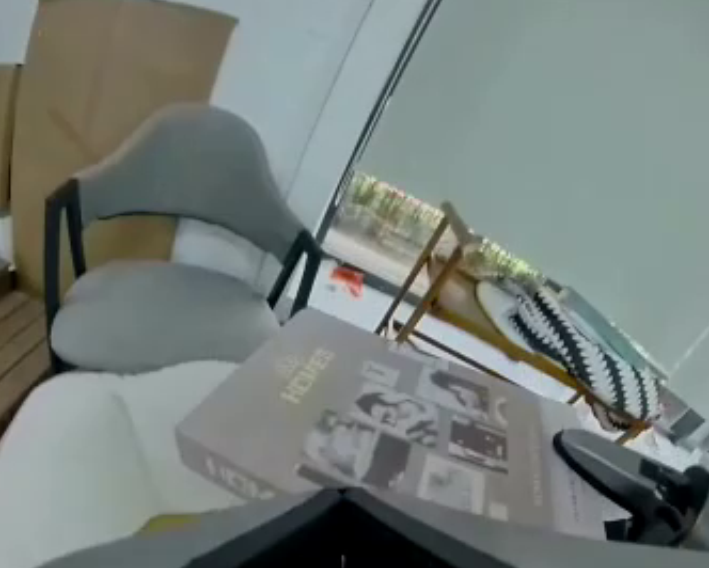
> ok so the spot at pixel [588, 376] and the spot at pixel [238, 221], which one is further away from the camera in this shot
the spot at pixel [238, 221]
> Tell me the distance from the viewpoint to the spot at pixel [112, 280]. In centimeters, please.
57.9 cm
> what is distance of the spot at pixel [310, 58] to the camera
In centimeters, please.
69.4 cm
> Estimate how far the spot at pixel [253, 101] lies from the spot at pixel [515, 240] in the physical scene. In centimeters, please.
89.9 cm
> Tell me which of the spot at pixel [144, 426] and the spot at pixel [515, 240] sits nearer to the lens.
the spot at pixel [144, 426]
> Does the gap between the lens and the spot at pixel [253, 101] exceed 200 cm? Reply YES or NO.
NO
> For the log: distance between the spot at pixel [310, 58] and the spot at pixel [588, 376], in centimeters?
91.4 cm
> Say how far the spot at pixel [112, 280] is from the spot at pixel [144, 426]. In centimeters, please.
33.4 cm
